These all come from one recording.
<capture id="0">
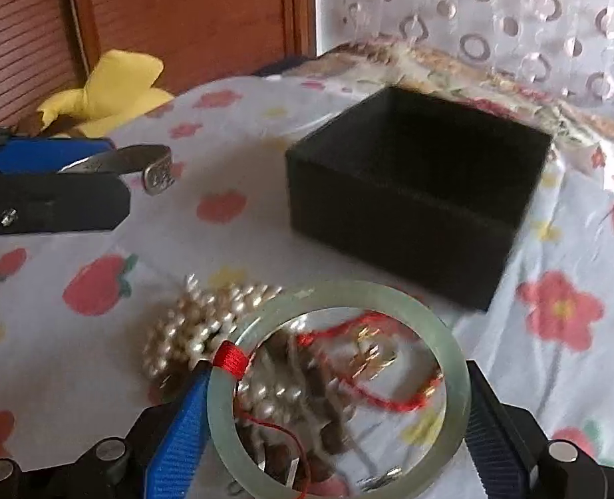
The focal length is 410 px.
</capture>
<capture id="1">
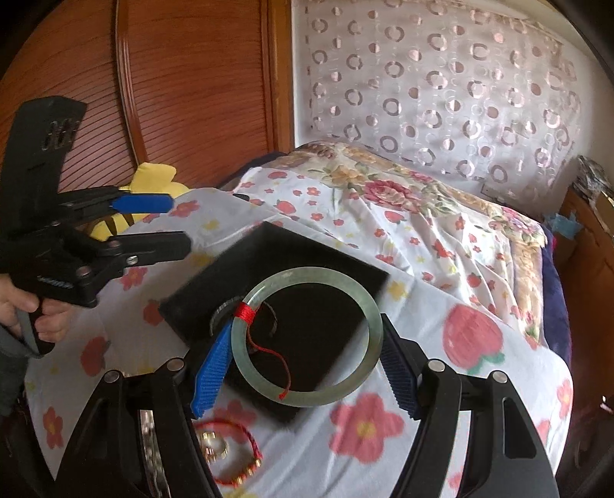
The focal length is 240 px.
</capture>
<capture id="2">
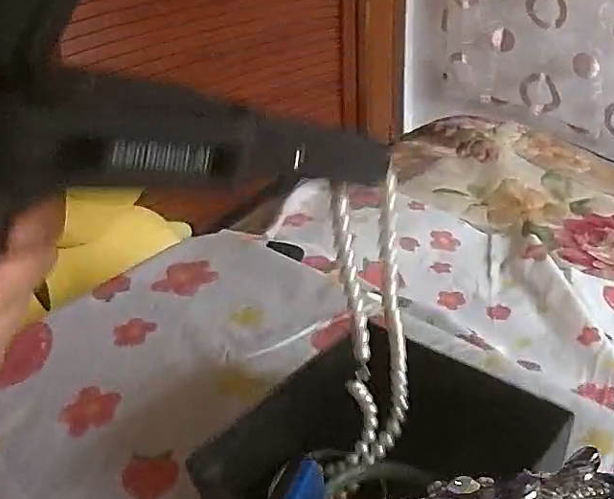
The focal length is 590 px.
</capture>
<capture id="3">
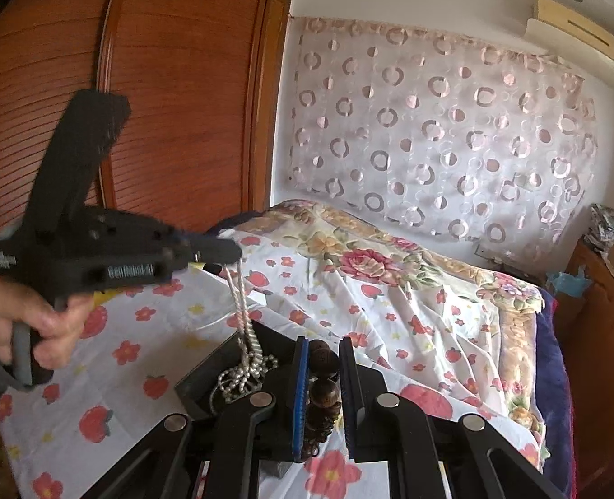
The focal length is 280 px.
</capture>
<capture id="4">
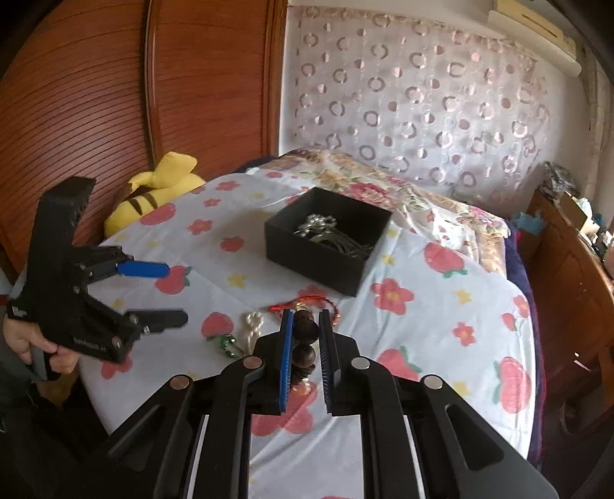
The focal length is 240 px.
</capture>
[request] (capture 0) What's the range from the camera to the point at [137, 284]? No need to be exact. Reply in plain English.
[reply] 227 mm.
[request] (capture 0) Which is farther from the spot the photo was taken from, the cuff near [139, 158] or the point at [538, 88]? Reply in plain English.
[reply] That's the point at [538, 88].
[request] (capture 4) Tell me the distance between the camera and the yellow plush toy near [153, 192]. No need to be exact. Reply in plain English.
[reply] About 610 mm from the camera.
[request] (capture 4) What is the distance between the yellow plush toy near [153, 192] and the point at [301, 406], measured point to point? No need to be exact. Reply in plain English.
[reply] The distance is about 726 mm.
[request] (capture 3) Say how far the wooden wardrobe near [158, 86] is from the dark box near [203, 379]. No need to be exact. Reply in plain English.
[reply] The distance is about 915 mm.
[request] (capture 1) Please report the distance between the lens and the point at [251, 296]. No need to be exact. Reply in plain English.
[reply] The camera is 114 mm from the point at [251, 296].
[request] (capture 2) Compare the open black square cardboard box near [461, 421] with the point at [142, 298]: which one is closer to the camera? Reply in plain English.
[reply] The open black square cardboard box near [461, 421], it seems.
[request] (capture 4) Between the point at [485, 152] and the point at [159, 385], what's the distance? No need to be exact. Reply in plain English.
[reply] Looks like 2203 mm.
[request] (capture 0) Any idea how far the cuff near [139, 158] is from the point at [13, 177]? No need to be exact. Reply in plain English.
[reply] Approximately 52 mm.
